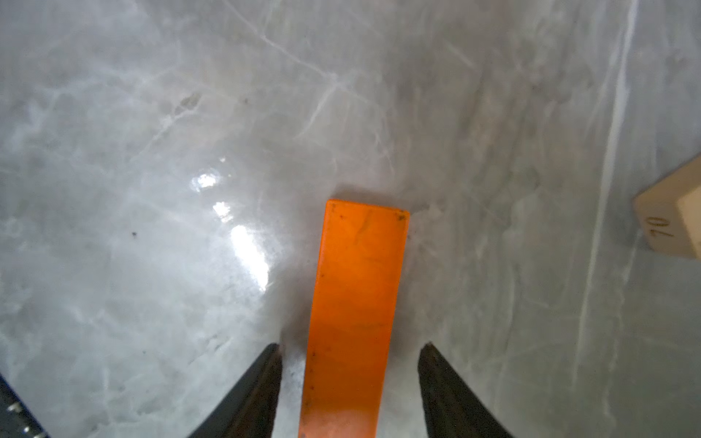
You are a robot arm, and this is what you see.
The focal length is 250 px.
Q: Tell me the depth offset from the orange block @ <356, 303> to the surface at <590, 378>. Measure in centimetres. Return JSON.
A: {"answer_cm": 2.6}
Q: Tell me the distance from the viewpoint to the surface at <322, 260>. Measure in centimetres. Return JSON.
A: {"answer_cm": 8.3}
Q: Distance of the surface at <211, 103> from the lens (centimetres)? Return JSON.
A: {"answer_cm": 8.9}
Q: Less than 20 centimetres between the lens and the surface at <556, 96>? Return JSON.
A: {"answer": true}
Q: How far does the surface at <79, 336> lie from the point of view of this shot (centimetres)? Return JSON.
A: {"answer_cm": 9.6}
